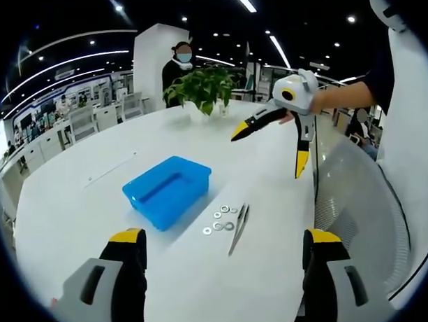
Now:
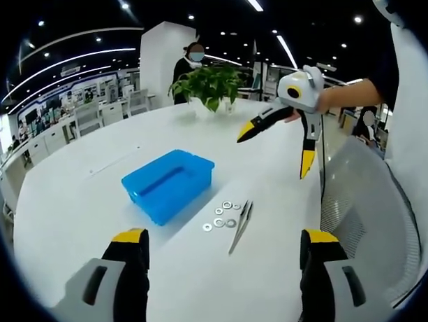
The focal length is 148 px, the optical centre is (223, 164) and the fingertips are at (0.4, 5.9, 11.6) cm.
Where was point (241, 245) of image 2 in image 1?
[239, 246]
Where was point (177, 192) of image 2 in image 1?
[177, 199]
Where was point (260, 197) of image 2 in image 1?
[255, 200]
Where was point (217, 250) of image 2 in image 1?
[217, 253]
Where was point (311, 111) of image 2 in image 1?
[304, 113]
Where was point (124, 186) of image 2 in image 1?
[125, 194]
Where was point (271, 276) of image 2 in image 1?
[269, 275]
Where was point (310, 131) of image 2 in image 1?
[304, 133]
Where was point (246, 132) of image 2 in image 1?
[240, 131]
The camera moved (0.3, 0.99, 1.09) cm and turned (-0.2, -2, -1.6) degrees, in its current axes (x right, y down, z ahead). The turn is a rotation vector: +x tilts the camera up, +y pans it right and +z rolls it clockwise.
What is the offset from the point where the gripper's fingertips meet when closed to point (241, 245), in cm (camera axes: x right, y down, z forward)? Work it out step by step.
Match in image 1: (239, 246)
Lens distortion: too large to triangulate
Estimated depth ≈ 20.5 cm
Right of the camera ≈ 2.8 cm
Down from the camera ≈ 12.5 cm
Offset = (right, down, depth) − fingertips = (2.8, 12.5, 20.5) − (0.4, 5.9, 11.6) = (2.4, 6.6, 8.9) cm
Would the fingertips close on that exact spot? no
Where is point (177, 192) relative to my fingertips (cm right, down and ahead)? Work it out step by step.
Match in image 1: (177, 199)
Lens distortion: small
Without the rotation = (177, 199) rotated by (0.2, 2, 1.6) degrees = (182, 197)
Parallax in x = 182 − 177 = 5 px, too small to triangulate
Estimated depth ≈ 23.4 cm
Right of the camera ≈ -7.6 cm
Down from the camera ≈ 4.6 cm
Offset = (right, down, depth) − fingertips = (-7.6, 4.6, 23.4) − (0.4, 5.9, 11.6) = (-8.0, -1.3, 11.8) cm
Would the fingertips close on that exact spot? no
